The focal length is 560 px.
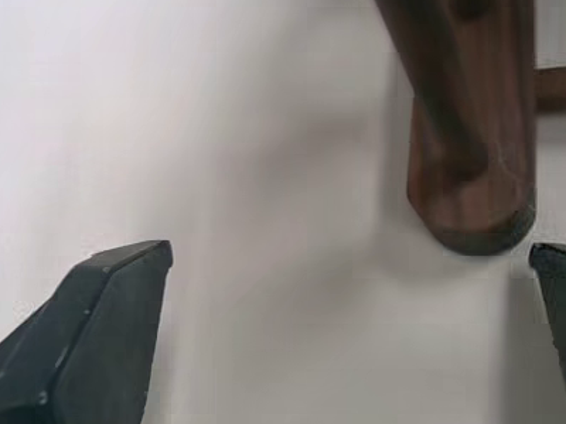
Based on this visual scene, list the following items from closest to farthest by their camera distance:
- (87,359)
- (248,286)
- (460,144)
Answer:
(87,359) < (460,144) < (248,286)

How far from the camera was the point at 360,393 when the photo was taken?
10.8 cm

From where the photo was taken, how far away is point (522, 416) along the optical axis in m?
0.10

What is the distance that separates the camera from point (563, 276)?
89mm

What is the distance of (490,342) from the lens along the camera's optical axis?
0.10m

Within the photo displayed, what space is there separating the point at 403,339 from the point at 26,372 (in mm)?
70

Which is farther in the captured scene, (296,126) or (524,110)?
(296,126)

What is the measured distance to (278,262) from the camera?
12.5 centimetres

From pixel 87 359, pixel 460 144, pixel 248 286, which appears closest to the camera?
pixel 87 359

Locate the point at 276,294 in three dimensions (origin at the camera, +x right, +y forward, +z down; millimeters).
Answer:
(-1, 123, 18)

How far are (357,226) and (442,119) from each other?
0.119ft

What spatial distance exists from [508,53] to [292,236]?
0.06 meters

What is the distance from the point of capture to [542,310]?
102 mm

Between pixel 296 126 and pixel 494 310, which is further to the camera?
pixel 296 126

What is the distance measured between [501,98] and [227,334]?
76 millimetres

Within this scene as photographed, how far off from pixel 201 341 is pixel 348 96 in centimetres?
6.7

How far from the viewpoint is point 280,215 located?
0.13 m

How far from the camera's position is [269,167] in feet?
0.45

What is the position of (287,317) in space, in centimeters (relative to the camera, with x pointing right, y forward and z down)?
(0.1, 11.9, 2.3)

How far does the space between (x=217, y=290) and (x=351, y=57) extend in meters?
0.07

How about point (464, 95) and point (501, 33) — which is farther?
point (501, 33)

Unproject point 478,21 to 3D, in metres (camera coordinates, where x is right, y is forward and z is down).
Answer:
(0.040, 0.112, -0.039)

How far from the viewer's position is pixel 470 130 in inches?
3.68
